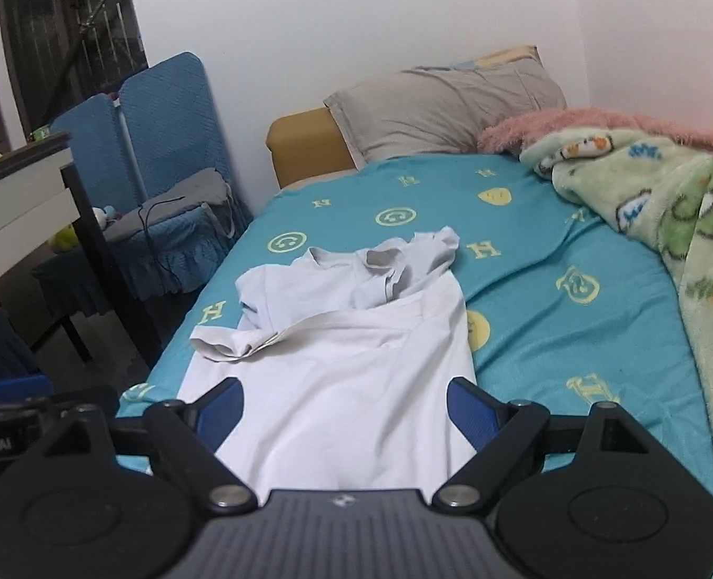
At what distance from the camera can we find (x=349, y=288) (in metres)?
0.484

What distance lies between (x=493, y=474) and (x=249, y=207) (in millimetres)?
1467

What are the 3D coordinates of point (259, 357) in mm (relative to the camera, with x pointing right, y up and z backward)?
(-101, -71, -394)

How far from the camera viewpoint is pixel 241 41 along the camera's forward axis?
43.15 inches

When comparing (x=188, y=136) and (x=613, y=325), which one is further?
(x=188, y=136)

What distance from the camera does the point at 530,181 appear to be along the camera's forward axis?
74.9cm

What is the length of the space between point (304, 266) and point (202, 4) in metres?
1.153

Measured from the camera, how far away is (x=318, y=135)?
1.102 meters

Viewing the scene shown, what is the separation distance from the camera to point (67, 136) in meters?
0.629

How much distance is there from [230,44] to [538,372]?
1.342 metres

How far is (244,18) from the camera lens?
105.1 centimetres

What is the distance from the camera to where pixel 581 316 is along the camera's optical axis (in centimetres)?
39.9

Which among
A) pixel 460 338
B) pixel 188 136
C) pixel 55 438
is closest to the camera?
pixel 55 438

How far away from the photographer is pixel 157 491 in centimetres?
5.2

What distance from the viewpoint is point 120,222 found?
107.8 cm

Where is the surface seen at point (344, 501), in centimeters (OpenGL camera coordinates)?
(-0.2, -3.3, -5.5)

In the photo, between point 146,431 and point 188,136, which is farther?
point 188,136

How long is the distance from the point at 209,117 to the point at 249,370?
115.7cm

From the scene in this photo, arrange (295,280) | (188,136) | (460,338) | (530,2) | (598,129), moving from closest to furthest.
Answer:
(460,338), (295,280), (598,129), (530,2), (188,136)

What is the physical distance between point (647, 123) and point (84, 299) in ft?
5.457

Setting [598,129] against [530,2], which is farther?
[530,2]

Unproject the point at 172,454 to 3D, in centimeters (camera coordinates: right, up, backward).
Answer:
(-3.6, -3.3, -6.6)

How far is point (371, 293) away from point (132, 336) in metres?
0.744
